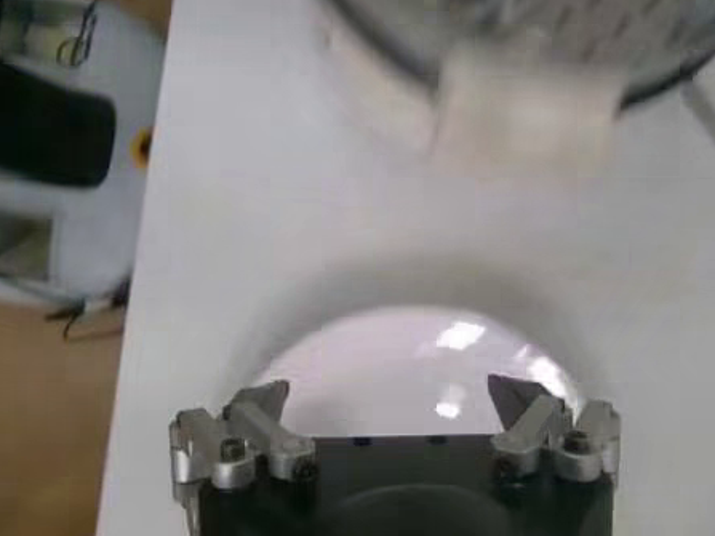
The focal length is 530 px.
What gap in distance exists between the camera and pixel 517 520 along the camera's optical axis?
0.131m

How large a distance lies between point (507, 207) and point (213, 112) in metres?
0.257

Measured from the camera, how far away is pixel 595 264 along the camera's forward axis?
438 mm

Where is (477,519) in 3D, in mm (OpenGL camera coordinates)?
(30, -62, -129)

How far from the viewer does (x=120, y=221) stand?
3.069 ft

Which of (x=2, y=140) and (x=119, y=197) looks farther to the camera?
(x=119, y=197)

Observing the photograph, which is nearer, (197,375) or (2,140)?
(197,375)

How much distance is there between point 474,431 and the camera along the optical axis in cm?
42.1

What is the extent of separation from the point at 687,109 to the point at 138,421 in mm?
531

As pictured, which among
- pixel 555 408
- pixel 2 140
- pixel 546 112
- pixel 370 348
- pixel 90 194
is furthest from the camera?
pixel 90 194

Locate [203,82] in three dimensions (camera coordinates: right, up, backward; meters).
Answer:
(-0.127, 0.153, -0.442)

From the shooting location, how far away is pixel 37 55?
1.053m

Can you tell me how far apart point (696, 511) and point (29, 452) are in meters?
1.232

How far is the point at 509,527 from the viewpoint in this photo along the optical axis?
127mm

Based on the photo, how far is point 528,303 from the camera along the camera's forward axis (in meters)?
0.434

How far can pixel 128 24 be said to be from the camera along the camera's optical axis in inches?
38.13

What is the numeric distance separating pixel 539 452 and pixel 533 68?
0.534 ft

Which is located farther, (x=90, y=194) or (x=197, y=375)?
(x=90, y=194)

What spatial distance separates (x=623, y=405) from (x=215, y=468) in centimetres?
38.9

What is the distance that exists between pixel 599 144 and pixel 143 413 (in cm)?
37.4

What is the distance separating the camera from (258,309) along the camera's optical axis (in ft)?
1.405

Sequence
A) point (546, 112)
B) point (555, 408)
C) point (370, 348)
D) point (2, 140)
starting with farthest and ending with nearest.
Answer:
point (2, 140)
point (370, 348)
point (546, 112)
point (555, 408)

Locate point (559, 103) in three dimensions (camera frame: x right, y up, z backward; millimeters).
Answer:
(93, 76, -241)
